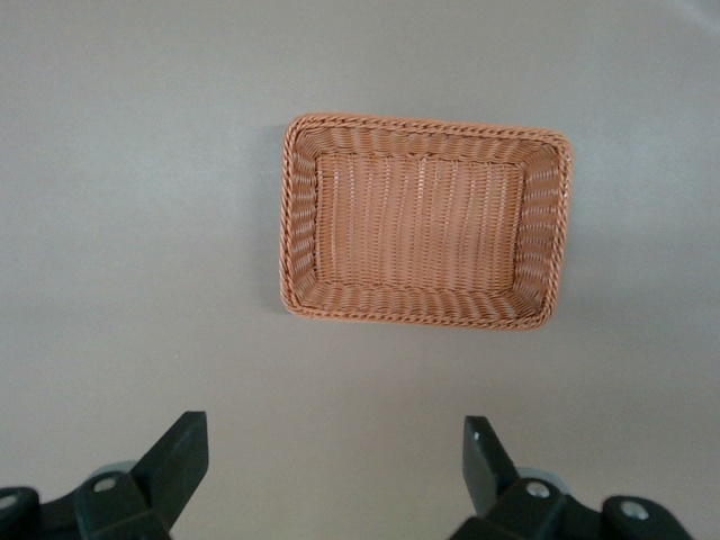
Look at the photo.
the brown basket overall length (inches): 13.5
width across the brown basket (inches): 9.6
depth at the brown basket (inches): 23.0
